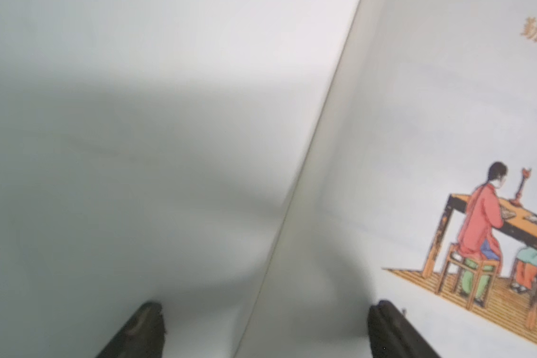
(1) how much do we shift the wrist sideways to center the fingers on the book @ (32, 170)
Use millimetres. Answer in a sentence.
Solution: To line the gripper up with the book @ (32, 170), it needs to move 67 mm left.
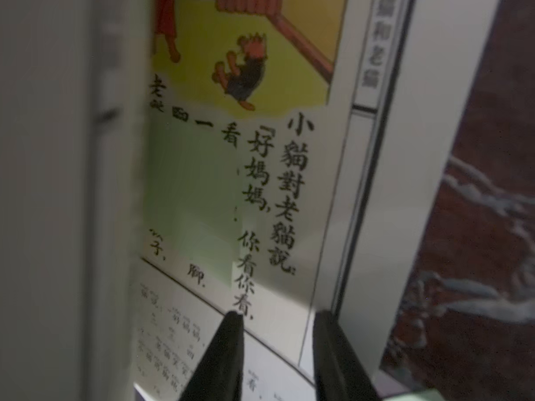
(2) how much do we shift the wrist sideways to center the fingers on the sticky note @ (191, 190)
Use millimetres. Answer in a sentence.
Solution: To line the gripper up with the sticky note @ (191, 190), it needs to move 34 mm left.
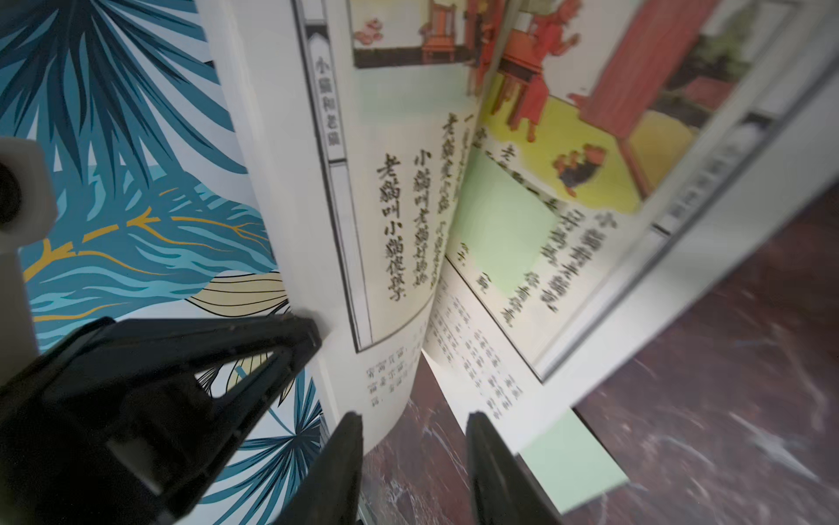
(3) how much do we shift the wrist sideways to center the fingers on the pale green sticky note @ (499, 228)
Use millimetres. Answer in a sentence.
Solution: To line the gripper up with the pale green sticky note @ (499, 228), it needs to move 50 mm right.
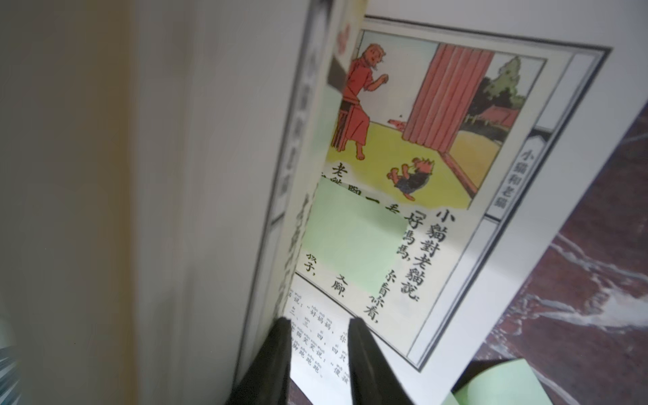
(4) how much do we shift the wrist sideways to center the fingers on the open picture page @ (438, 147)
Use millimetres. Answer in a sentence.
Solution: To line the gripper up with the open picture page @ (438, 147), it needs to move 60 mm right.
